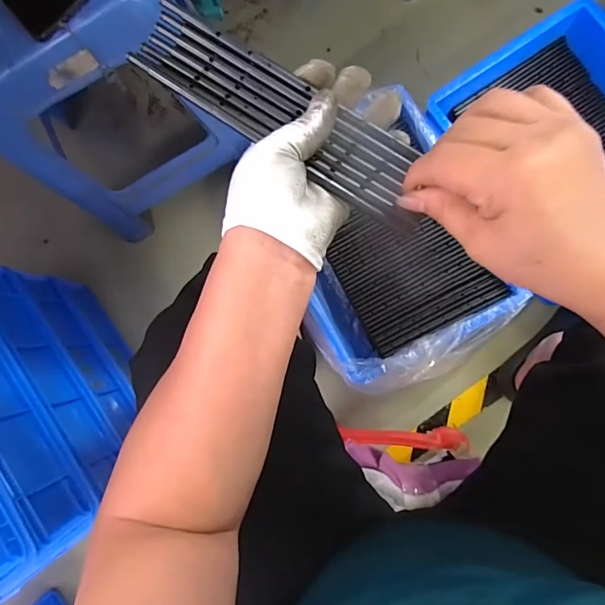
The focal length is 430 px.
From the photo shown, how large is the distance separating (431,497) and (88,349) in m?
0.555

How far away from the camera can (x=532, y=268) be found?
0.715 feet

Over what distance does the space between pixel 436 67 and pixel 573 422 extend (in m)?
0.697

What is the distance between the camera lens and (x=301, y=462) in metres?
0.401

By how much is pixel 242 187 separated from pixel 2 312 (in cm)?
49.9

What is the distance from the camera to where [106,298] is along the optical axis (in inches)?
35.09

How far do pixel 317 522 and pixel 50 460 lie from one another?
337 mm

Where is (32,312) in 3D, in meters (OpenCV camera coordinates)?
(-0.405, 0.014, 0.631)

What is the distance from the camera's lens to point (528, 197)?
202mm

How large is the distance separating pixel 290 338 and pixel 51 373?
1.558ft

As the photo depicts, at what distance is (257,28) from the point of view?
83.8cm

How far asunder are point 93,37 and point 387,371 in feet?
1.871

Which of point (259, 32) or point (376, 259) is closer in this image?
point (376, 259)

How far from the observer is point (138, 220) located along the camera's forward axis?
0.799 meters

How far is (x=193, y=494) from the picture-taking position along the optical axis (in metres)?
0.273

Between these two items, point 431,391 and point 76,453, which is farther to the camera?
point 431,391

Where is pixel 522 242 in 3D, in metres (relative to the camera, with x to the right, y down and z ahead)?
(0.109, -0.030, 0.213)

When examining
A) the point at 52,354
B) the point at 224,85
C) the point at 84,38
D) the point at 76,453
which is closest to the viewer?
the point at 224,85

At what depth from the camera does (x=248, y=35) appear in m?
0.833

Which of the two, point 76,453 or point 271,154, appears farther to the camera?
point 76,453

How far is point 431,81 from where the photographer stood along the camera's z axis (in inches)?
31.78

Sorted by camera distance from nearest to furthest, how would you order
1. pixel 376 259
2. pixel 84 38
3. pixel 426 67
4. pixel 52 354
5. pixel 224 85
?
pixel 224 85 < pixel 84 38 < pixel 52 354 < pixel 376 259 < pixel 426 67

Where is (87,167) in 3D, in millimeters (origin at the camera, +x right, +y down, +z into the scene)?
(-472, -297, 907)
